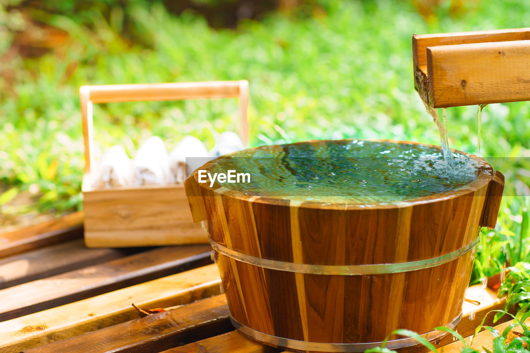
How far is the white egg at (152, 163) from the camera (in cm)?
196.0
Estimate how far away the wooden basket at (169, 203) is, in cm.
196.2
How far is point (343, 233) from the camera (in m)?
1.658
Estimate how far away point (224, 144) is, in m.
1.981
